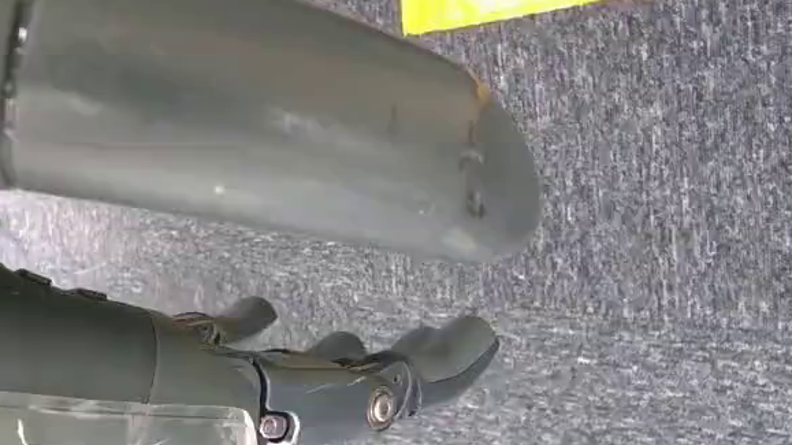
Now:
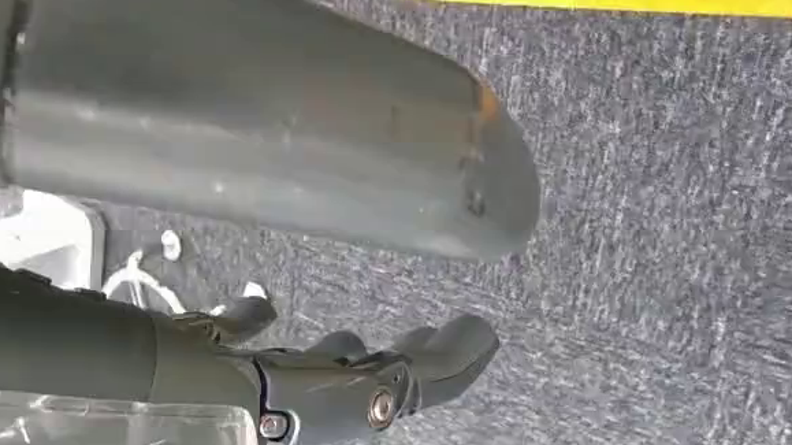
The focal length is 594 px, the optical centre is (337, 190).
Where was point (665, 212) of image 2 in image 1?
[734, 185]
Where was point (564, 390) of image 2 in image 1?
[673, 403]
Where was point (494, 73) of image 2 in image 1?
[516, 86]
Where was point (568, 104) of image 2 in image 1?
[600, 99]
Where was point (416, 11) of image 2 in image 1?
[423, 45]
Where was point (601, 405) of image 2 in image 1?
[720, 411]
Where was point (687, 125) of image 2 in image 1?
[733, 89]
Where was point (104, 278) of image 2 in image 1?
hidden
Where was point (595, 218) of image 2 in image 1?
[659, 208]
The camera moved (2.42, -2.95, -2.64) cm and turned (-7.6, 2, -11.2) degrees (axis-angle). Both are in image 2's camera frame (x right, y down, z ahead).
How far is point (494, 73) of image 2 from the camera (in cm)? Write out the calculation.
Same point in image 1: (516, 86)
Lens distortion: small
With the camera's turn undone = (516, 86) rotated by (7.6, -2, 11.2) degrees = (523, 40)
Shift in y = 40 − 73 = -33 px
Pixels from centre = 40 − 190 = -150 px
Depth = (focal length × move down − pixels from centre × move ahead) ÷ shift = (594 × (-2.95) − (-150) × (-2.64)) ÷ (-33) = (-1752.3 − 396) ÷ (-33) = -2148.3 ÷ (-33) = 65.1 cm
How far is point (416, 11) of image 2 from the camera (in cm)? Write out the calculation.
Same point in image 1: (423, 45)
Lens distortion: small
With the camera's turn undone = (423, 45) rotated by (7.6, -2, 11.2) degrees = (440, -22)
Shift in y = -22 − 11 = -33 px
Pixels from centre = -22 − 190 = -212 px
Depth = (focal length × move down − pixels from centre × move ahead) ÷ shift = (594 × (-2.95) − (-212) × (-2.64)) ÷ (-33) = (-1752.3 − 559.68) ÷ (-33) = -2311.98 ÷ (-33) = 70.1 cm
